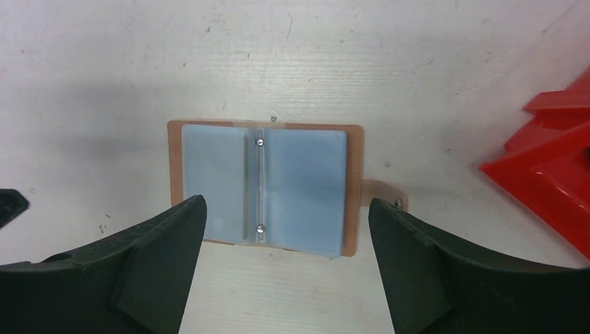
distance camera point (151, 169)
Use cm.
roughly 26.7 centimetres
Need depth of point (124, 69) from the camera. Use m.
roughly 0.255 metres
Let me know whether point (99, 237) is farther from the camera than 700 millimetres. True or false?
false
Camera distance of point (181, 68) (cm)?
roughly 24.6 centimetres
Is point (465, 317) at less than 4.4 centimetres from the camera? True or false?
false
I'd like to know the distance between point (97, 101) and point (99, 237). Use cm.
roughly 13.0 centimetres
